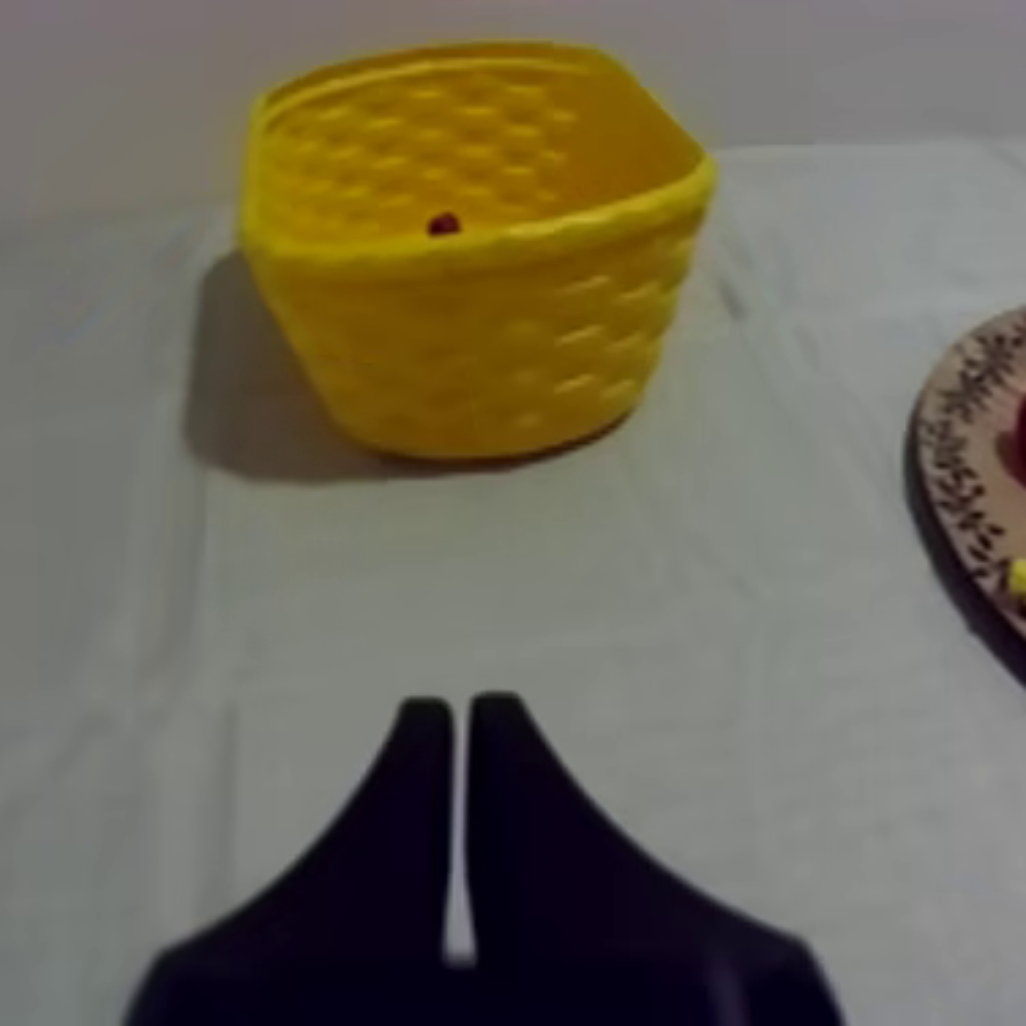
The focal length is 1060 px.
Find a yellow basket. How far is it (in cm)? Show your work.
Pixel: (473, 336)
Opposite edges: (246, 251), (689, 251)
Size in pixels = 689 - 246 = 443 px
Actual size ≈ 17.0 cm
Distance from the camera = focal length · actual size / size in pixels = 1060 · 17.0 / 443 = 40.7 cm
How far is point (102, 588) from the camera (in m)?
0.411
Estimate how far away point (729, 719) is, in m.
0.337
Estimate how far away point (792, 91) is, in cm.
64.1
